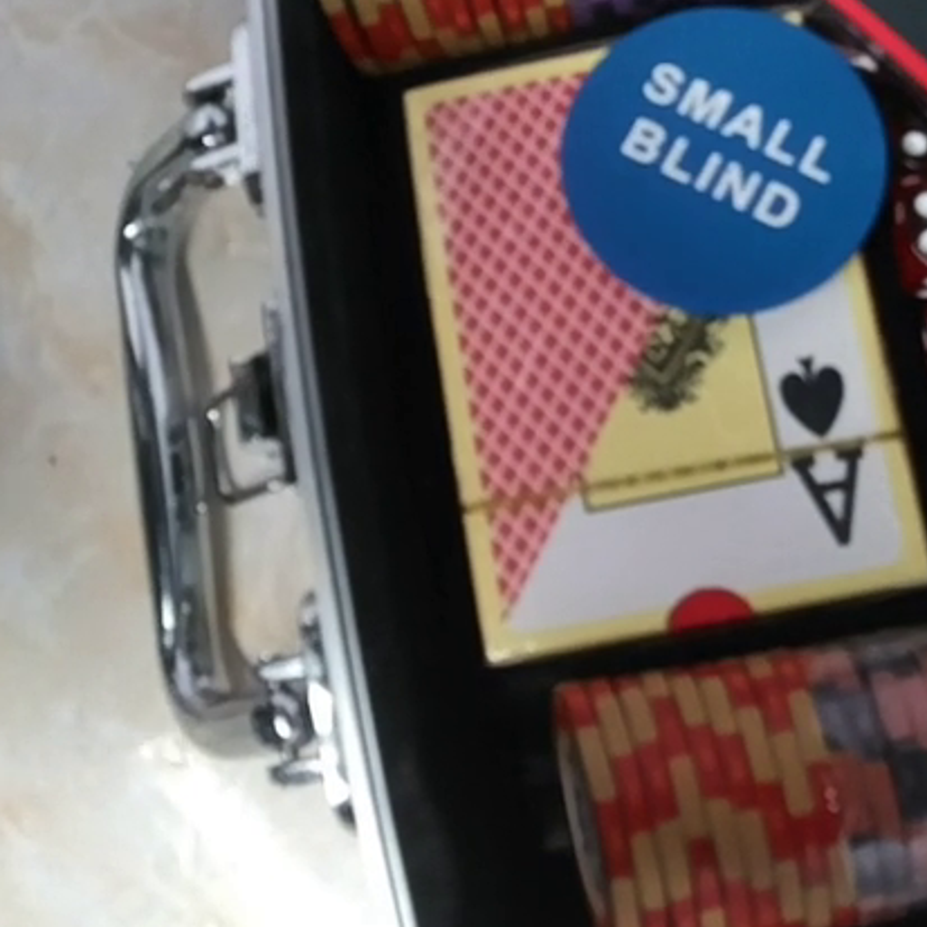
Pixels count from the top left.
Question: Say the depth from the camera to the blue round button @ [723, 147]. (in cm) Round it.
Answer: ~17 cm

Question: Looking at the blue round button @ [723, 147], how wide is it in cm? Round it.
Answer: ~5 cm

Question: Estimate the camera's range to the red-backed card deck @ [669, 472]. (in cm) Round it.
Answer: ~16 cm

